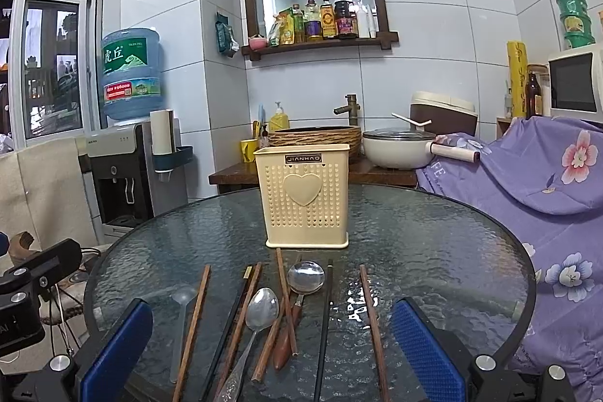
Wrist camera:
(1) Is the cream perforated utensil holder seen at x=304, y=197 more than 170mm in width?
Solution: No.
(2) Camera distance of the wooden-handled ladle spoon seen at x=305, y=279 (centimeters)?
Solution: 35.4
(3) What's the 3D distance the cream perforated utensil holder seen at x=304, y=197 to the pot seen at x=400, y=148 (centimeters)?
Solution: 63.7
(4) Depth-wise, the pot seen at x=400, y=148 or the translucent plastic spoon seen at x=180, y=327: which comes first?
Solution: translucent plastic spoon
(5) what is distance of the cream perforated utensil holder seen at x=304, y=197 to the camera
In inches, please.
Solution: 17.6
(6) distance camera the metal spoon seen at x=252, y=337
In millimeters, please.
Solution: 282
